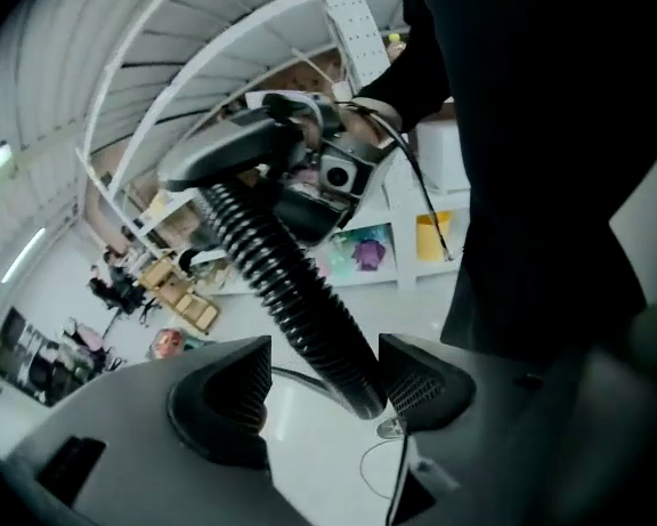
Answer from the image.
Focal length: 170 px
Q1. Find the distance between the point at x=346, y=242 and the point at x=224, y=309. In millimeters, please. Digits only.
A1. 1355

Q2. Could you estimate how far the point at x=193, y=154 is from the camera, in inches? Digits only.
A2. 2.7

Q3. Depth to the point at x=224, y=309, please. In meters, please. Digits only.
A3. 1.554

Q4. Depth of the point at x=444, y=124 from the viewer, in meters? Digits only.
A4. 0.492

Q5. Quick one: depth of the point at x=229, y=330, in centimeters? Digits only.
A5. 136.4

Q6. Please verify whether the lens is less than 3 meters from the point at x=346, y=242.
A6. yep

